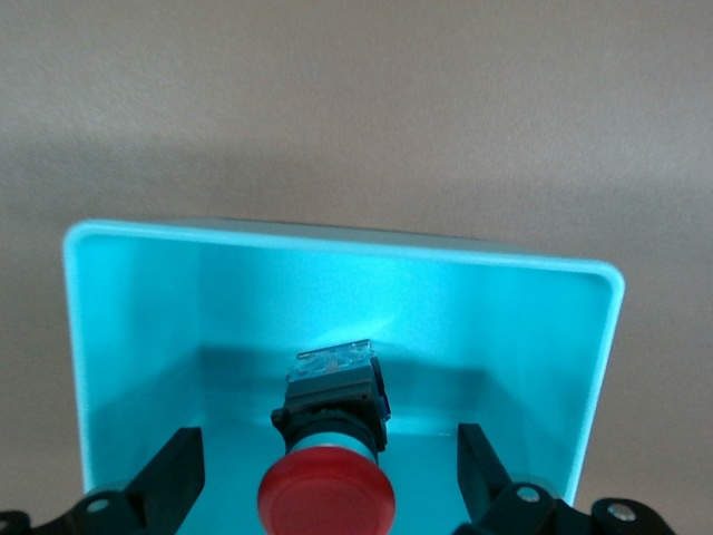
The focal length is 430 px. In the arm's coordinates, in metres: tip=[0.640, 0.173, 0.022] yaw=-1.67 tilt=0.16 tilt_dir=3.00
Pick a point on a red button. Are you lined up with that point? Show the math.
Red button: pixel (325, 499)
Where the gripper would land: (332, 435)
Gap right in the image ≈ 0.001 m
Gap up in the image ≈ 0.007 m (measured parallel to the ground, though from here the point appears below the landing spot)
Image right, in the arm's axes = (cos(yaw), sin(yaw)) = (cos(-1.67), sin(-1.67)) = (-0.099, -0.995)
Image up, in the arm's axes = (-sin(yaw), cos(yaw)) = (0.995, -0.099)
Move = gap right × image right + gap up × image up = 0.001 × (-0.099, -0.995) + 0.007 × (0.995, -0.099) = (0.007, -0.002) m
New position = tip + move = (0.640, 0.173) + (0.007, -0.002) = (0.647, 0.171) m
Distance to move = √(0.007² + (-0.002)²) = 0.007 m
Lined up (within 0.02 m)? 0.007 < 0.02, so yes
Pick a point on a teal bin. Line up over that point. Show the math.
Teal bin: pixel (335, 251)
Where the gripper would land: (332, 435)
Gap right in the image ≈ 0.006 m
Gap up in the image ≈ 0.075 m
Image right, in the arm's axes = (cos(yaw), sin(yaw)) = (cos(-1.67), sin(-1.67)) = (-0.099, -0.995)
Image up, in the arm's axes = (-sin(yaw), cos(yaw)) = (0.995, -0.099)
Move = gap right × image right + gap up × image up = 0.006 × (-0.099, -0.995) + 0.075 × (0.995, -0.099) = (0.074, -0.013) m
New position = tip + move = (0.640, 0.173) + (0.074, -0.013) = (0.714, 0.160) m
Distance to move = √(0.074² + (-0.013)²) = 0.075 m
Lined up before the move (within 0.02 m)? 0.075 ≥ 0.02, so no
